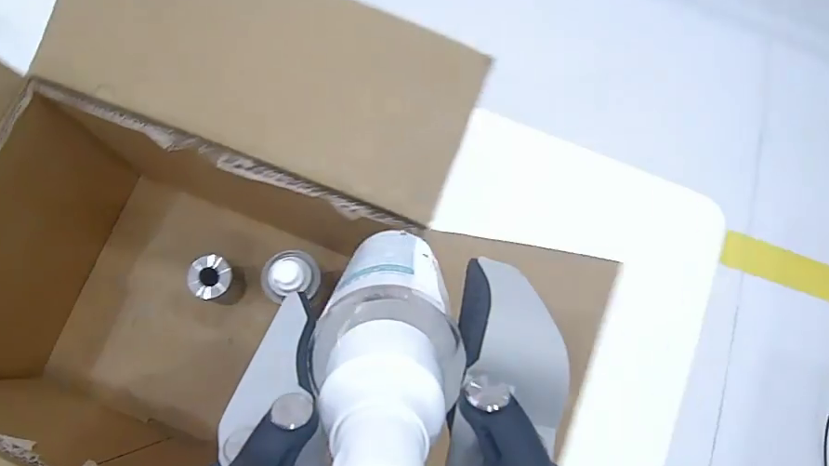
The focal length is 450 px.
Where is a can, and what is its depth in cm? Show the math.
Location: (290, 273)
Opposite edges: (262, 279), (320, 271)
Apparent span = sqrt((320 - 262)^2 + (279 - 271)^2) = 59 px
True span ≈ 4.3 cm
Depth = focal length * true span / apparent span = 450 * 4.3 / 59 = 32.8 cm
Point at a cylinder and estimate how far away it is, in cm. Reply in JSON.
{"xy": [211, 278], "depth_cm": 40.4}
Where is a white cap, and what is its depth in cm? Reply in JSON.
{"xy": [388, 332], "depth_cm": 9.6}
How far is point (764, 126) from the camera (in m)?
1.19
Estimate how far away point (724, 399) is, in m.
1.03
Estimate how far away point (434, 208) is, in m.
0.30
